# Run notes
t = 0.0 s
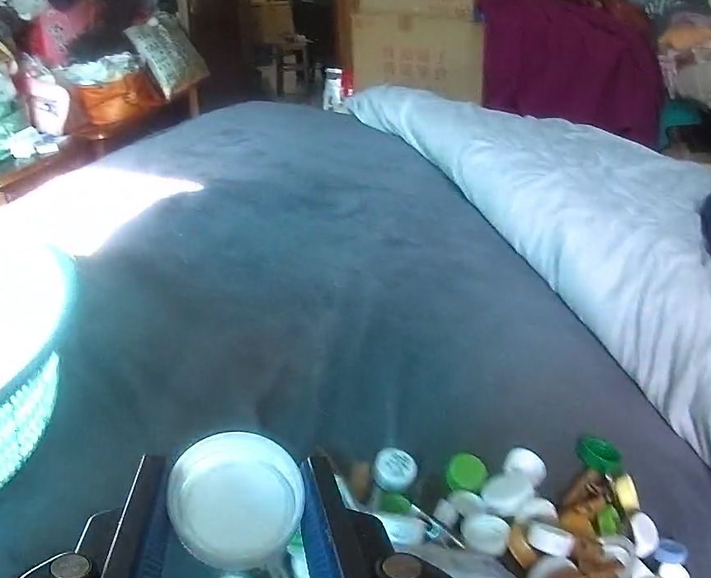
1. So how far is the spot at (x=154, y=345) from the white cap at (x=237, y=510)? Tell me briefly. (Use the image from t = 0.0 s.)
Approximately 15.1 inches.
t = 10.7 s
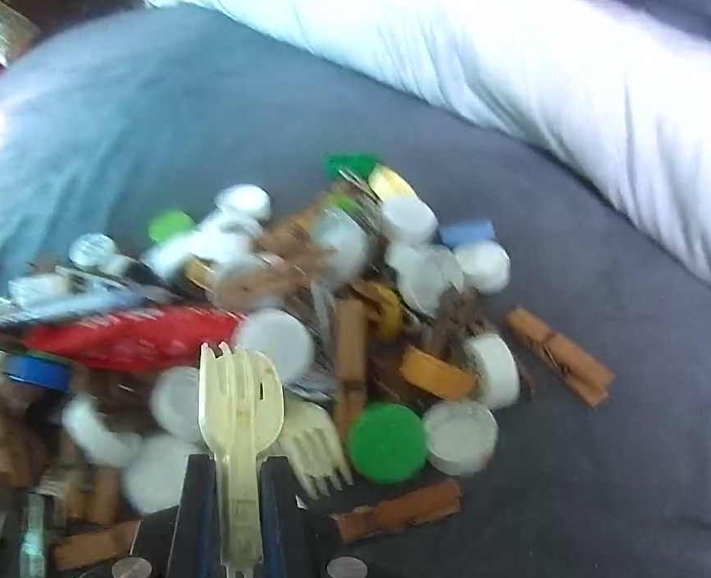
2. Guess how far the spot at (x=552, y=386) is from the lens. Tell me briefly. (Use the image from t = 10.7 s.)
Maybe 8.3 inches.
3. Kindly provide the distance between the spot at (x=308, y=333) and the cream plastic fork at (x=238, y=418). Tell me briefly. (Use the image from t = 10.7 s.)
Somewhere around 3.5 inches.
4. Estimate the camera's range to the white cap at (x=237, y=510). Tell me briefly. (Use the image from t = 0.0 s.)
Close to 4.1 inches.
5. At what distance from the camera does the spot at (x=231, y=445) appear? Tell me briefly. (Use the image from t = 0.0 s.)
The depth is 4.4 inches.
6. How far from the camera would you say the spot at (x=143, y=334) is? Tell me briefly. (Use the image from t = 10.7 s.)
Its depth is about 8.0 inches.
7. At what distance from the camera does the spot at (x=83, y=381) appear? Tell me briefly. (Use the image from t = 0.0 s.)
I'd say 15.5 inches.
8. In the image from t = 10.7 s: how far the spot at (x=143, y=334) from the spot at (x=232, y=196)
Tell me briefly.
About 5.9 inches apart.
